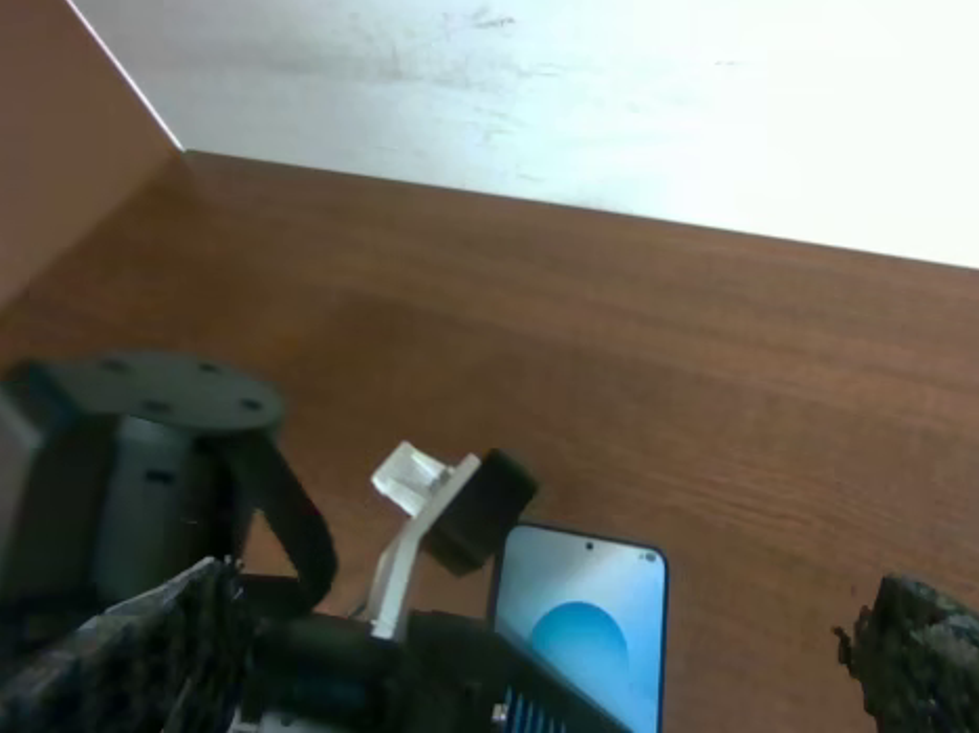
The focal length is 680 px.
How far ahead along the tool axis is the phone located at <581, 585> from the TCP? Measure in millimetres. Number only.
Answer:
160
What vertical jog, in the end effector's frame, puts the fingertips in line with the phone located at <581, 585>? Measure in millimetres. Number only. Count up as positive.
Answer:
-147
